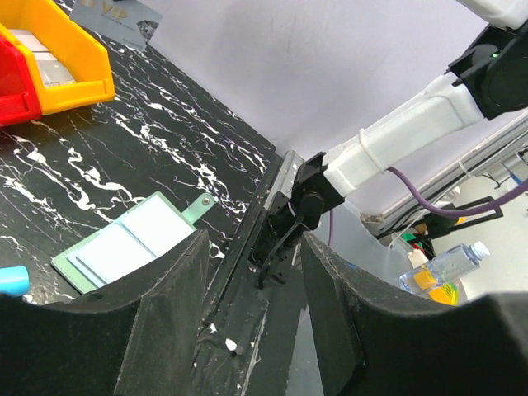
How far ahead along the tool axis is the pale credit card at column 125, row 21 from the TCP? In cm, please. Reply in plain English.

Only counting the approach direction, the pale credit card at column 125, row 21 is forward of the fingertip plane by 30.8 centimeters.

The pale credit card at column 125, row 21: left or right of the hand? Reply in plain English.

To line up with the pale credit card at column 125, row 21, the gripper must shift left.

